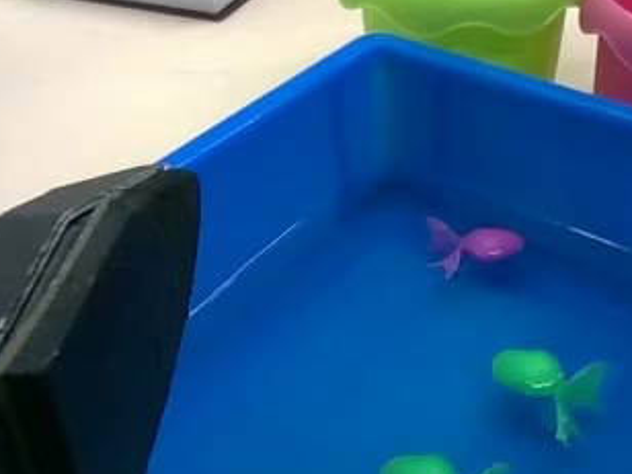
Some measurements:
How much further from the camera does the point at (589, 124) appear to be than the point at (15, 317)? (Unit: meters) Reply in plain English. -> Around 0.219 m deeper.
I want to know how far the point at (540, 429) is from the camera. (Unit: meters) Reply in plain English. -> The camera is 0.253 m from the point at (540, 429).
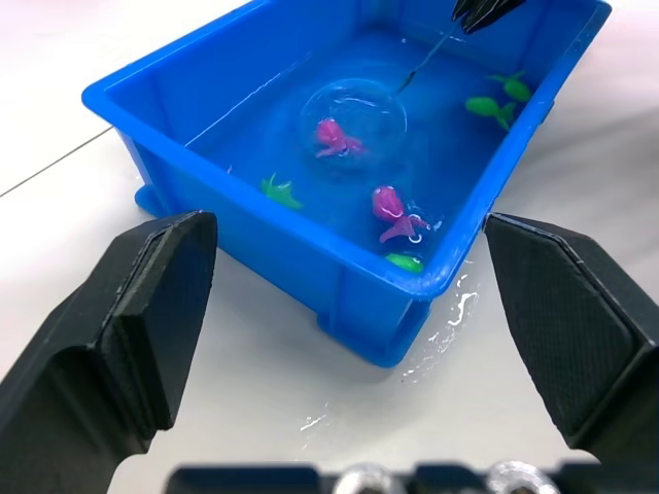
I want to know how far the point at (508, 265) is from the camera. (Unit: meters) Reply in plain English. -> The camera is 0.088 m from the point at (508, 265).
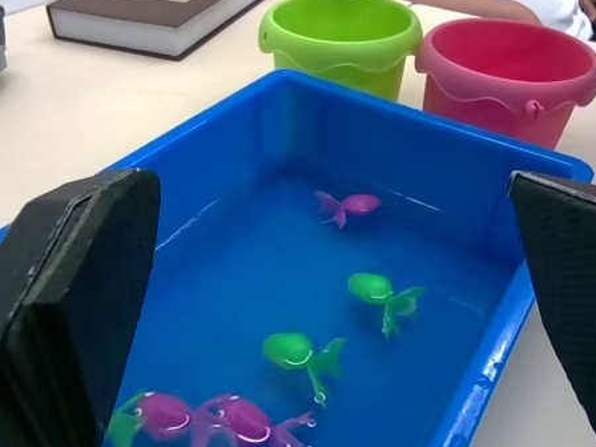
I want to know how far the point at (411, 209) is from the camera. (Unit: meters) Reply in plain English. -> The camera is 0.311 m from the point at (411, 209).
